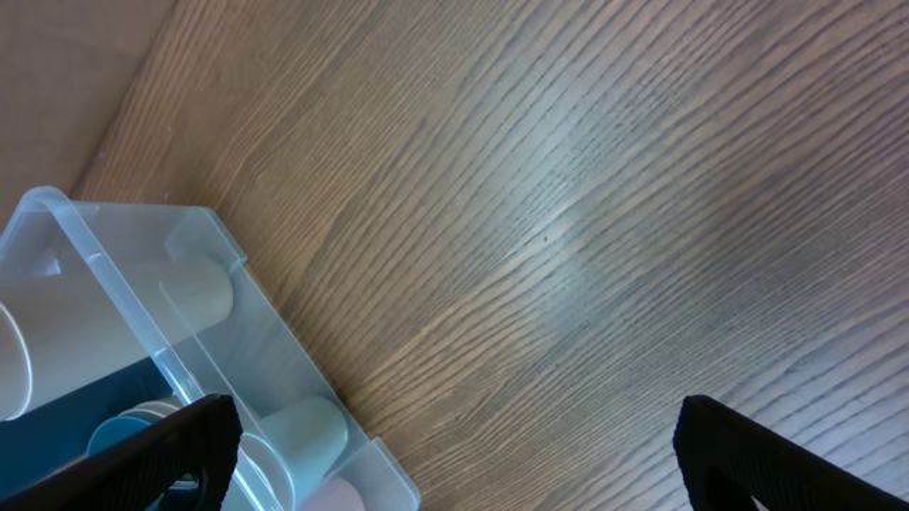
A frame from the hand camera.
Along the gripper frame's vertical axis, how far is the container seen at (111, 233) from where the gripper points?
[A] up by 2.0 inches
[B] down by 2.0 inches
B

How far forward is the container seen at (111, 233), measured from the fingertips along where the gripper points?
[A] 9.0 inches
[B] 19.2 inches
A

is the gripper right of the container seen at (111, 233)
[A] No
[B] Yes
B

